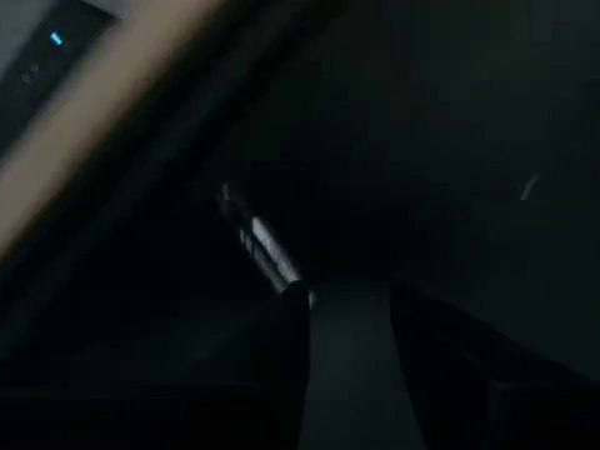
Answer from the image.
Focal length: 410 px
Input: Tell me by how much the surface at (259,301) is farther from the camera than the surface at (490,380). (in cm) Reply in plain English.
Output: Looks like 7.1 centimeters.
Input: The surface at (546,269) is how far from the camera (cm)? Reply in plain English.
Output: Maybe 13.5 centimeters.
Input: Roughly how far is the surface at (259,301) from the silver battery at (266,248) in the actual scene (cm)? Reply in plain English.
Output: The distance is about 1.8 centimeters.
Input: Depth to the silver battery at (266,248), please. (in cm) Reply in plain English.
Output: The silver battery at (266,248) sits about 12.5 centimeters away.
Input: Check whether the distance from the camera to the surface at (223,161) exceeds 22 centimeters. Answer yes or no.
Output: No.
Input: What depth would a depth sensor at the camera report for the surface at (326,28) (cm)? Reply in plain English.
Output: Around 12.2 centimeters.
